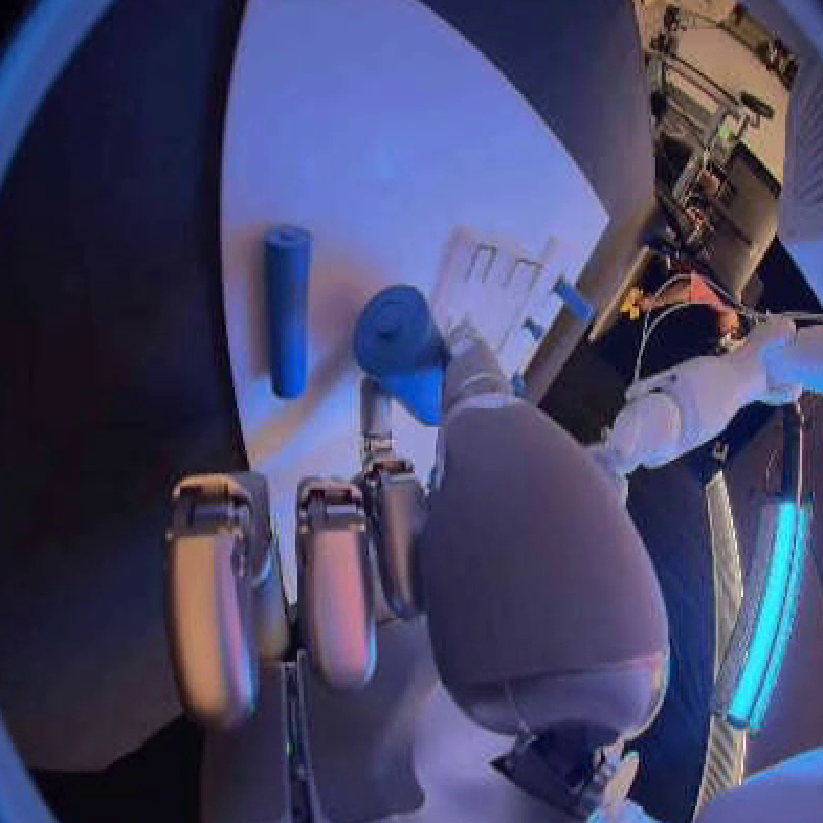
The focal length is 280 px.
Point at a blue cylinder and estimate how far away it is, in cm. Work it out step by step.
Pixel: (285, 310)
Edges: (287, 227), (287, 398)
Span in the image = 398 − 227 = 171 px
True span ≈ 4.8 cm
Distance = focal length × true span / span in the image = 280 × 4.8 / 171 = 7.9 cm
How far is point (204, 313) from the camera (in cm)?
6.8
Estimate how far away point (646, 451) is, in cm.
34.4
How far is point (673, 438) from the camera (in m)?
0.331
